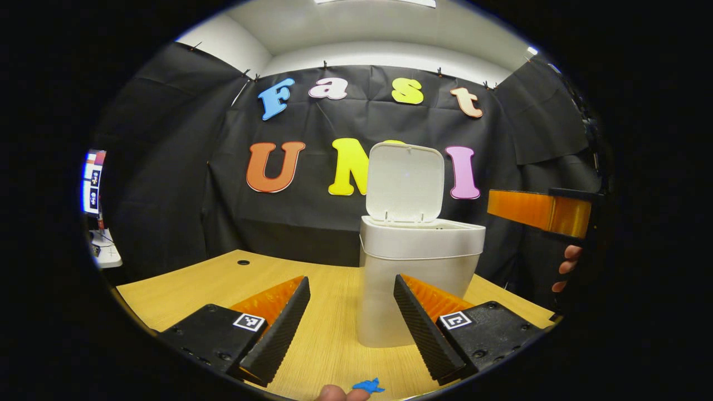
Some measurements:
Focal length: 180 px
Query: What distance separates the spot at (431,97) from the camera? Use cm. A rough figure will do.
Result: 75
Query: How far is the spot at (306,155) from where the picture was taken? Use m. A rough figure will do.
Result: 0.72
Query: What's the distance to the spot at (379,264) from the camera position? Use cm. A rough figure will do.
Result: 20
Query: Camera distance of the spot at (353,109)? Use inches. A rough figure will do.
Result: 29
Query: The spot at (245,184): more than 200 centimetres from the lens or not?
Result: no
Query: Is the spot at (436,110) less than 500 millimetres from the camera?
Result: no
